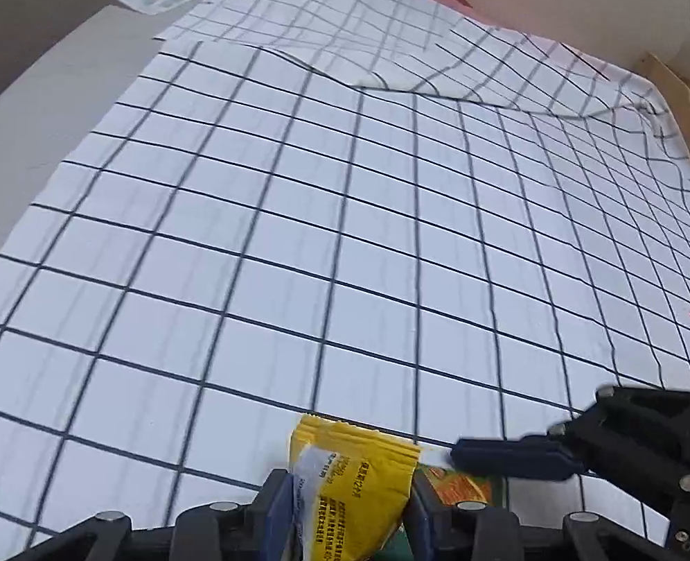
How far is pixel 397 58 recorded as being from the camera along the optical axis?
477 mm

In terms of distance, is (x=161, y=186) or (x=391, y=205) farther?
(x=391, y=205)

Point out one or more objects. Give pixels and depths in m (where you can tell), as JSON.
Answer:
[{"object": "checked tablecloth", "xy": [352, 243], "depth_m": 0.289}, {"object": "yellow snack packet", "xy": [352, 500], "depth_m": 0.135}, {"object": "green cracker packet", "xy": [463, 493]}]

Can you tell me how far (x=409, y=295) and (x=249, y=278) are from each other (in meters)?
0.085

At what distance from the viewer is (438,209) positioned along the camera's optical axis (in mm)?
340

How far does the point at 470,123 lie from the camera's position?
0.456 meters

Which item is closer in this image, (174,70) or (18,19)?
(174,70)

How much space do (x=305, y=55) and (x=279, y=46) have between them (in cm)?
2.7

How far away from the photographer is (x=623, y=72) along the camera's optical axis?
649mm

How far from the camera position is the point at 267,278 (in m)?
0.253

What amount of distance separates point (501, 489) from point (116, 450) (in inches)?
6.50

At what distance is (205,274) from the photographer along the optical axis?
242 millimetres

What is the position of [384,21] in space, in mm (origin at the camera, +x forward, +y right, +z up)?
(561, 46, 310)

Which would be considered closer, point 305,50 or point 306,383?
point 306,383

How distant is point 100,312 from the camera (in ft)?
0.692

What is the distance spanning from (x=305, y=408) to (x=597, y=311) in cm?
22.6

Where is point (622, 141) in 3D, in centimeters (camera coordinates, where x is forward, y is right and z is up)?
(58.5, 35.3, 19.1)

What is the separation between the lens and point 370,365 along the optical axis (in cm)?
23.7
